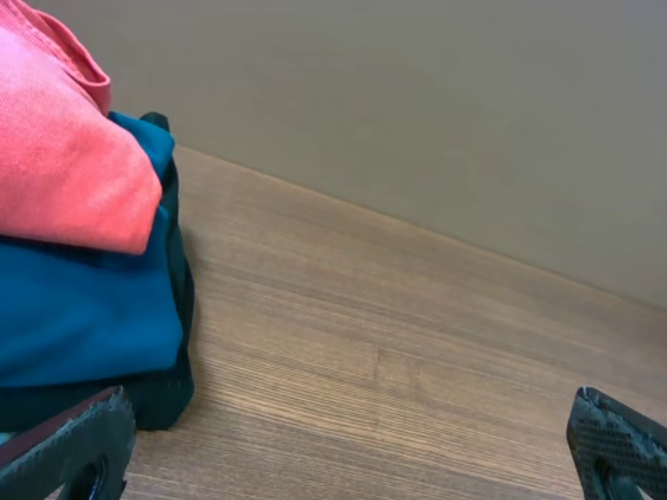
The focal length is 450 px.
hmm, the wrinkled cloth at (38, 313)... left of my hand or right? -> left
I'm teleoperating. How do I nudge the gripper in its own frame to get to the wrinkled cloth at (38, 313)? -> 5.1 inches to the left, 1.3 inches down, 3.3 inches forward
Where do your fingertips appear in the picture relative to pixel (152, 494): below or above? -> above
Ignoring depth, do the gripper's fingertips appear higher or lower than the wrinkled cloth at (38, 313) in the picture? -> lower
